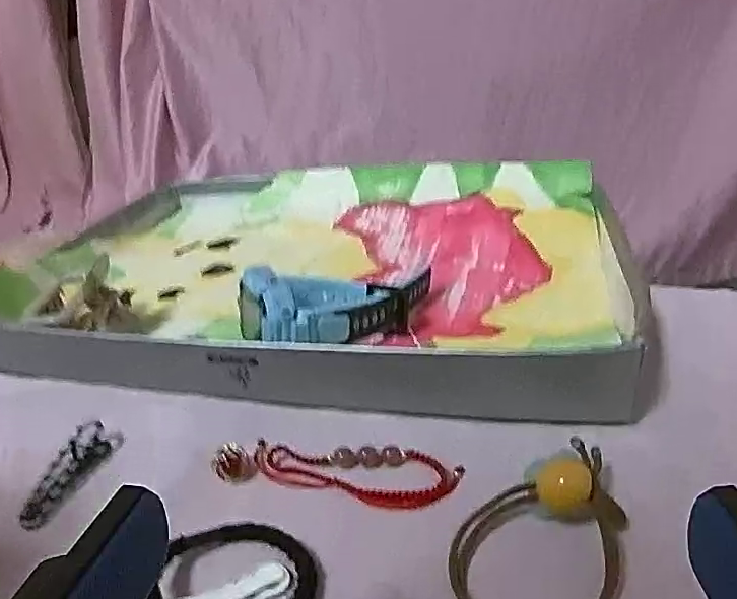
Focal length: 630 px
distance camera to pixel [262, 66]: 40.7 in
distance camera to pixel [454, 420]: 9.7 in
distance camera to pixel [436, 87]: 39.6 in
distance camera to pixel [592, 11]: 35.6 in
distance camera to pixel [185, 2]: 39.5 in
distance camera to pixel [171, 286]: 15.2 in
